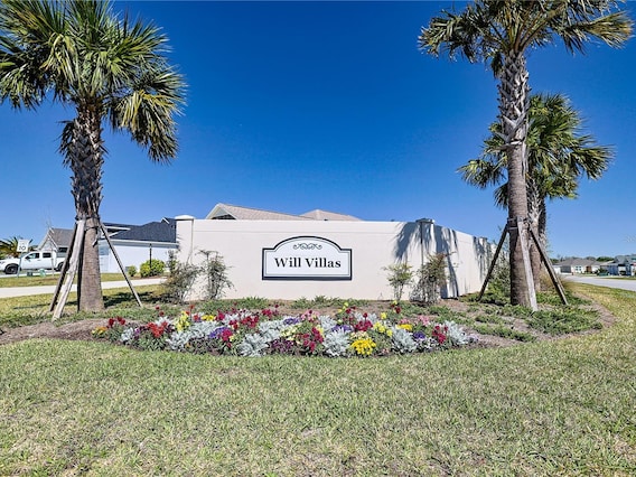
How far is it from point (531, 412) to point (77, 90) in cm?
911

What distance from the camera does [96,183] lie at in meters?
7.75

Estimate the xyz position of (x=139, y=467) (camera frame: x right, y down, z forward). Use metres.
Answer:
(-1.12, 1.43, 2.13)

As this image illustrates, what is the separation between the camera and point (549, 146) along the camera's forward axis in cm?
1192

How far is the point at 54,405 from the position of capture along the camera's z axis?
2.93 meters

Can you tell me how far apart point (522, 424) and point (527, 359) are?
1.99 m

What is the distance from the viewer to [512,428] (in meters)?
2.68

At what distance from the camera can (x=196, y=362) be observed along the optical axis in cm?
423

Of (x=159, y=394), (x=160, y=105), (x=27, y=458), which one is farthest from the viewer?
(x=160, y=105)

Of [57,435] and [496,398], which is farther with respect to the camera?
[496,398]

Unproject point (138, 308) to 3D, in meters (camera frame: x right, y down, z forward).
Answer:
(-4.16, 1.62, 7.88)

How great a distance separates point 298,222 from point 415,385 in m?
7.17

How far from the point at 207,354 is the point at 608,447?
4.12 meters

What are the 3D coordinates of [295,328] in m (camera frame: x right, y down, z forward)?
(-0.34, 1.33, 5.09)

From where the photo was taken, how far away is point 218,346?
189 inches

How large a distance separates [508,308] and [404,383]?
5.69m

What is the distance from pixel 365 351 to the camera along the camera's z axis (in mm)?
4578

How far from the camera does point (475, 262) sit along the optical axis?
13.7 metres

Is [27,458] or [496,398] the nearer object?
[27,458]

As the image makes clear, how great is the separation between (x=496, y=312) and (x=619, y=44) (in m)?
6.81

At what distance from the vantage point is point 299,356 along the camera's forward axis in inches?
180

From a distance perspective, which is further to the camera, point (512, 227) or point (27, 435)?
point (512, 227)

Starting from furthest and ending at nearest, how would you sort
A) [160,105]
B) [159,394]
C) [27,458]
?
[160,105] > [159,394] > [27,458]
